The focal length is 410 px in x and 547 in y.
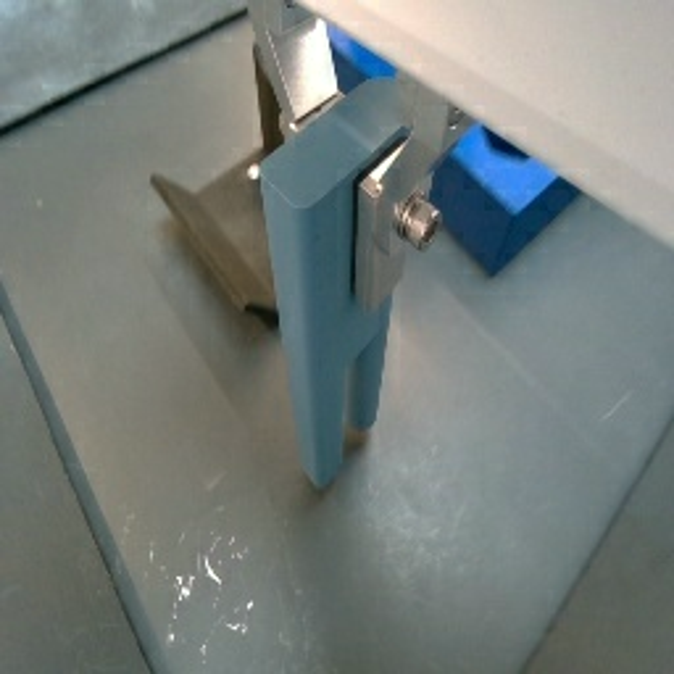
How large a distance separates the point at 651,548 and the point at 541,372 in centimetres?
9.6

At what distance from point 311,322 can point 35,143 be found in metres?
0.372

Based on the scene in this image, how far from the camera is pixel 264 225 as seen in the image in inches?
12.60

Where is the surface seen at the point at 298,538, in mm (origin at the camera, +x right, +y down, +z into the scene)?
(-17, 85, 229)

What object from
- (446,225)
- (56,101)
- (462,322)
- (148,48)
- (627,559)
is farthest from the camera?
(148,48)

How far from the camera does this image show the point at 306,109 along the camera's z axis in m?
0.136

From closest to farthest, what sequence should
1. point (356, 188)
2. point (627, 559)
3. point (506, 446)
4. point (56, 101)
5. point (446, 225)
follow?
point (356, 188) → point (627, 559) → point (506, 446) → point (446, 225) → point (56, 101)

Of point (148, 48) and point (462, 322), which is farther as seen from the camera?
point (148, 48)

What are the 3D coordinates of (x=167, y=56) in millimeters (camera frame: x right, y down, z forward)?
(-171, -222, 430)

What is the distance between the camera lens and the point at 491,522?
9.21 inches

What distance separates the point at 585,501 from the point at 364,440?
5.21 inches

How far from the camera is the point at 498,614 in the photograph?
214mm

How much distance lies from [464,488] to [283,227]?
179 millimetres

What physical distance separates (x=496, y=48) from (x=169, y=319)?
263 millimetres

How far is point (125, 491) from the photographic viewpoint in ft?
0.784

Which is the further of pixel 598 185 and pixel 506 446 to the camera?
pixel 506 446

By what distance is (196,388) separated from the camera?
268 mm

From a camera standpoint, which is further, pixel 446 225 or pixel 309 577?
pixel 446 225

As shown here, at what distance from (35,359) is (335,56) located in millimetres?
294

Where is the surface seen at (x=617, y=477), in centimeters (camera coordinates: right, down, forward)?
(17.4, 6.4, 24.6)

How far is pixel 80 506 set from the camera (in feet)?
0.733

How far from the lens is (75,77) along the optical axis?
393mm

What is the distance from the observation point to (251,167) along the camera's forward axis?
0.347 m
